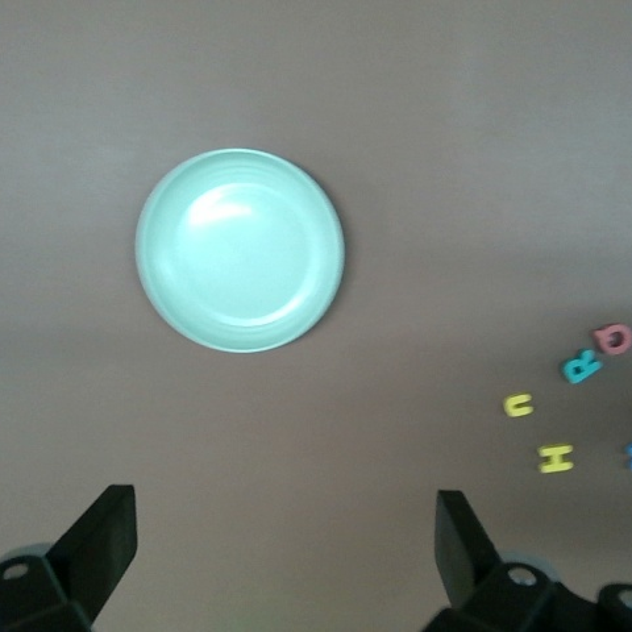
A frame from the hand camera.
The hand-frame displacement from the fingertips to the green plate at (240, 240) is 0.070 m to the left, 0.113 m up and 0.366 m forward.
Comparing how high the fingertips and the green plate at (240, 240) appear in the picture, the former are lower.
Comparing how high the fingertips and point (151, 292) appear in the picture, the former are lower.
